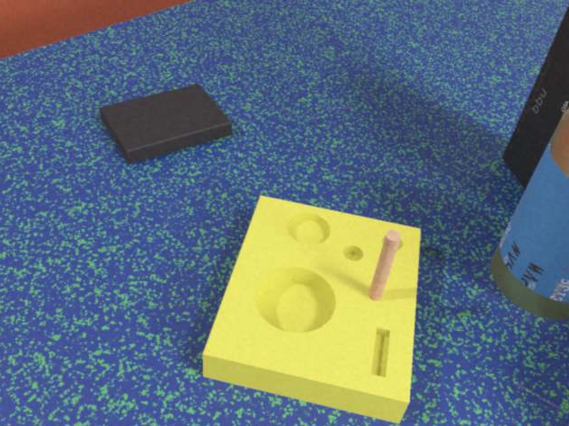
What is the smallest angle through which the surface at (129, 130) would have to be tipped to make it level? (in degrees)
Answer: 0
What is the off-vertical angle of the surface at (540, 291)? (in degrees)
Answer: 1
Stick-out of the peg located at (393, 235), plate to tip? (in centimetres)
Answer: 4.1
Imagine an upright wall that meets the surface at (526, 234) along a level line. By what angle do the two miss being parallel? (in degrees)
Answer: 0
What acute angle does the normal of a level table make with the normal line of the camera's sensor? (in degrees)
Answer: 46
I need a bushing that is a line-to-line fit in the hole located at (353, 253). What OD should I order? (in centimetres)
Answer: 1.0
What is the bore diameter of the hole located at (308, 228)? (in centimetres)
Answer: 2.3
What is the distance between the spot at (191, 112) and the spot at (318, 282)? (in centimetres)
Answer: 15.7
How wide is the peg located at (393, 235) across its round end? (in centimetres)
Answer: 0.6
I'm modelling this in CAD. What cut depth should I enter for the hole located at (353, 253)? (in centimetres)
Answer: 0.6
